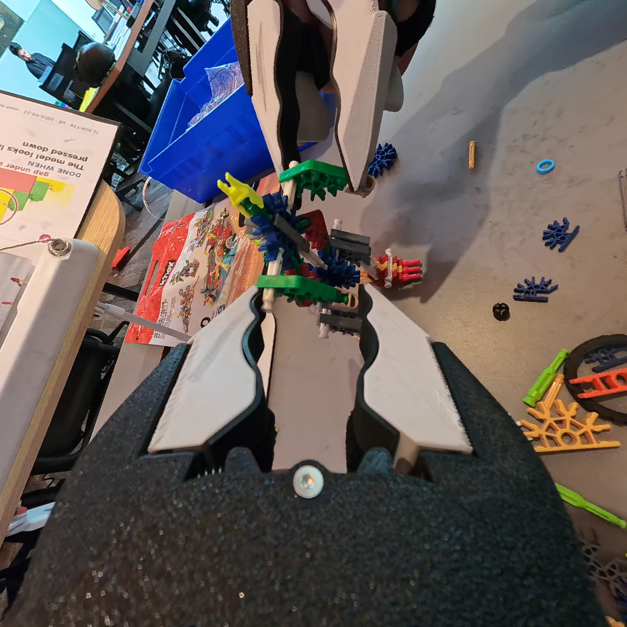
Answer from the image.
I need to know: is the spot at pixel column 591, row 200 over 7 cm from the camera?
yep
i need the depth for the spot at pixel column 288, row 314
28.2 cm
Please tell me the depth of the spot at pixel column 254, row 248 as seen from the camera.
31.5 cm
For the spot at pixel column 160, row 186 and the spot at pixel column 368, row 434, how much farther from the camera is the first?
284.0 cm
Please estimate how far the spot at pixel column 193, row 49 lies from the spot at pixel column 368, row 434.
338.8 cm
